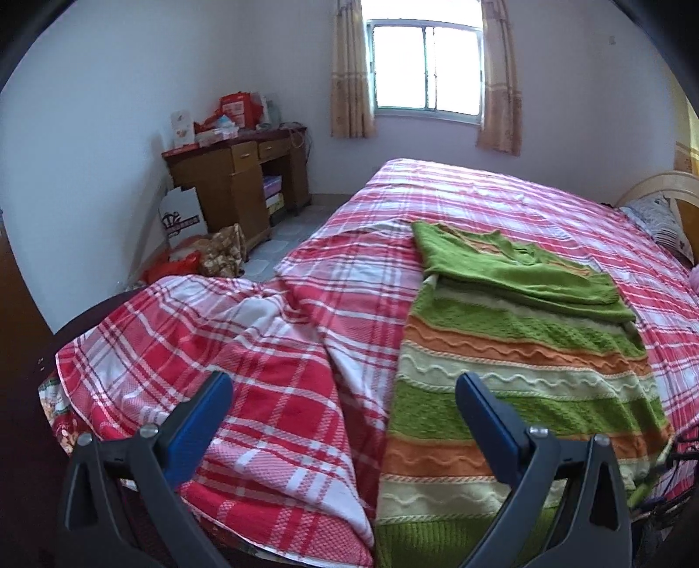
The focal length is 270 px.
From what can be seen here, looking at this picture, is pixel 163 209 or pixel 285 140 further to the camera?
pixel 285 140

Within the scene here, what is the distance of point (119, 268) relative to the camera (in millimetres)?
1189

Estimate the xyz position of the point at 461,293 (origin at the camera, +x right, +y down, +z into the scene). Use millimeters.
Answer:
(153, -5, 315)

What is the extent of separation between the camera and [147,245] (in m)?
1.38

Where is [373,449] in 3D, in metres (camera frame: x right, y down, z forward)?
(0.027, 0.123, 0.192)

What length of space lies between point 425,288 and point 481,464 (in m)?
0.20

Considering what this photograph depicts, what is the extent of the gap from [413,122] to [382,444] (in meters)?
2.35

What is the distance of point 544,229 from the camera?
0.55 meters

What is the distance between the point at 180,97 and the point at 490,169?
252.2 centimetres

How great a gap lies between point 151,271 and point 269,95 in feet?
6.19

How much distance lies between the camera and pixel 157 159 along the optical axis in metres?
1.27

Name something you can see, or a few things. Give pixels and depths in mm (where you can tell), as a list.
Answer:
- wooden desk (236, 184): 1403 mm
- pillow (664, 223)
- red plaid bed (503, 206): 684 mm

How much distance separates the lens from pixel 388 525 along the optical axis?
0.14 meters

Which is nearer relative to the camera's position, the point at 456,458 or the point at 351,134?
the point at 456,458

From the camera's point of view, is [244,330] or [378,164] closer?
[244,330]

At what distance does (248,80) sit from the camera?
5.899ft

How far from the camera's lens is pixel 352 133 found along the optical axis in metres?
1.94

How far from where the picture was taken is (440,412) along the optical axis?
8.25 inches
